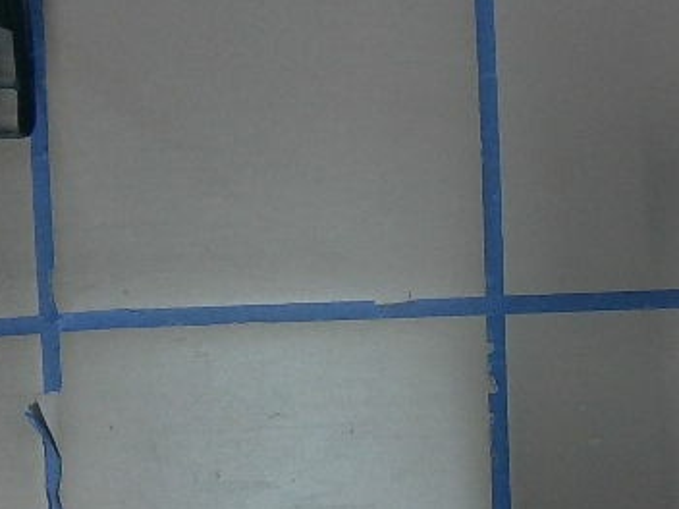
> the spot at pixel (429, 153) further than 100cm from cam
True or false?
false
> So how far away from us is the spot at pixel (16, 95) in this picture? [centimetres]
50cm, roughly.
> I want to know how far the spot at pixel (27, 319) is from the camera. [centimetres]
Close to 50cm.
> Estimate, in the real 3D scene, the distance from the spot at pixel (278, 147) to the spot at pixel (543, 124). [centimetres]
Approximately 14cm.
